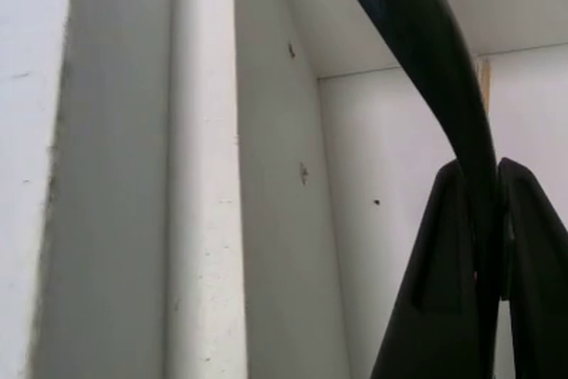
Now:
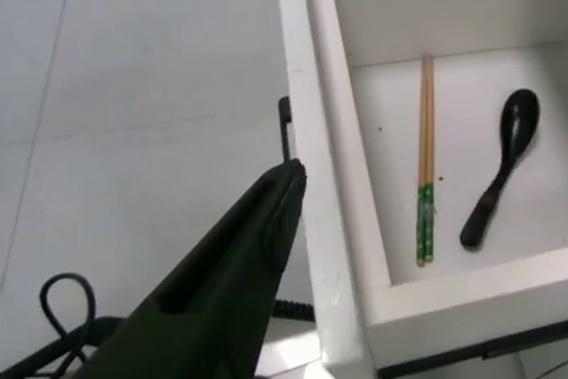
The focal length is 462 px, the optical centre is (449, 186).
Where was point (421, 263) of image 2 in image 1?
out of view
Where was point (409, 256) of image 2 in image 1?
out of view
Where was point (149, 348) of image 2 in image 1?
on the gripper
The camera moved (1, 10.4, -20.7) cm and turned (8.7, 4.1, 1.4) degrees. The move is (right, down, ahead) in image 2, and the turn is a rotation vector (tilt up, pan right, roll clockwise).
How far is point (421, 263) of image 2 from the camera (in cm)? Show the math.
Same point in image 1: out of view, so can't triangulate
Depth by eye ~ 39.0 cm
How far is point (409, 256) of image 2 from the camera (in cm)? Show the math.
Same point in image 1: out of view, so can't triangulate
Depth by eye ~ 39.7 cm
